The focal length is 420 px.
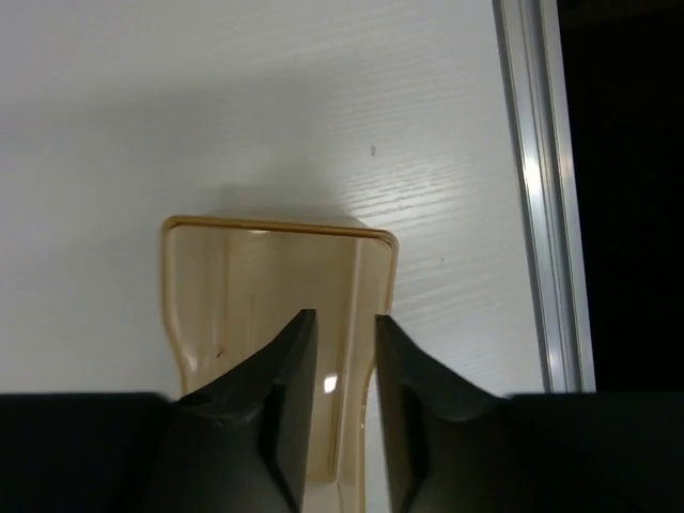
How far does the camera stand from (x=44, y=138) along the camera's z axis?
0.625 ft

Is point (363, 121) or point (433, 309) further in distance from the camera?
point (433, 309)

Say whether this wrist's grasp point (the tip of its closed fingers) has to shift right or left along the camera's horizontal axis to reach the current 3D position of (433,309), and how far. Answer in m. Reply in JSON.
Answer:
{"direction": "right", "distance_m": 0.048}

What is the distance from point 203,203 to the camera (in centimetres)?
20.4

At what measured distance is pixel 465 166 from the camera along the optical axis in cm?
21.4

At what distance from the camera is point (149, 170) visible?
0.650 ft

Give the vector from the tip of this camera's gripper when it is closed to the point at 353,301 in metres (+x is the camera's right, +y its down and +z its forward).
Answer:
(0.005, -0.001, 0.069)

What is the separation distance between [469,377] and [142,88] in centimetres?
22.3

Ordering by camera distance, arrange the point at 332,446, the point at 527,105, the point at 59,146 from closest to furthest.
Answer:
the point at 59,146, the point at 527,105, the point at 332,446

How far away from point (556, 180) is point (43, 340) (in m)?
0.276

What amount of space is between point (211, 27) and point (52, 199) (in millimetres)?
109

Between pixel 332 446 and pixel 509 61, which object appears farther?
pixel 332 446

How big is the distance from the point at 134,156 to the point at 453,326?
0.600 ft

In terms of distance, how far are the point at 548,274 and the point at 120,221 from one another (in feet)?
0.734

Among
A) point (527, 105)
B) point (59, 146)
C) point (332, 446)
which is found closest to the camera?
point (59, 146)

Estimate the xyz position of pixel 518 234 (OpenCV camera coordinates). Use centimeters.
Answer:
(9.1, -1.5, 22.5)

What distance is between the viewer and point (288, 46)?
19.5 cm

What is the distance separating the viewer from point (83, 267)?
0.203 metres

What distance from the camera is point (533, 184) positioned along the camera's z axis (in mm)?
221

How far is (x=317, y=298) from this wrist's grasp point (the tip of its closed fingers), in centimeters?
6.4

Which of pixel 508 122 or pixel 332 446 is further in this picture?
pixel 332 446

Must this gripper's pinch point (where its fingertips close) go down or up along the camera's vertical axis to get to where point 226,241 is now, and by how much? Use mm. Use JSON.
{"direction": "up", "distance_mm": 31}

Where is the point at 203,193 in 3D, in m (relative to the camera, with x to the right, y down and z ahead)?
(-0.071, -0.033, 0.203)

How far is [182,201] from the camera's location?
20.2 centimetres

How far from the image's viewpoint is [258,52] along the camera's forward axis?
19.4cm

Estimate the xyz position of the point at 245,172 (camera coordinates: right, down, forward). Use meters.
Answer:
(-0.051, -0.043, 0.203)

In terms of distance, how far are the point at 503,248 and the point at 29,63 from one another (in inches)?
9.52
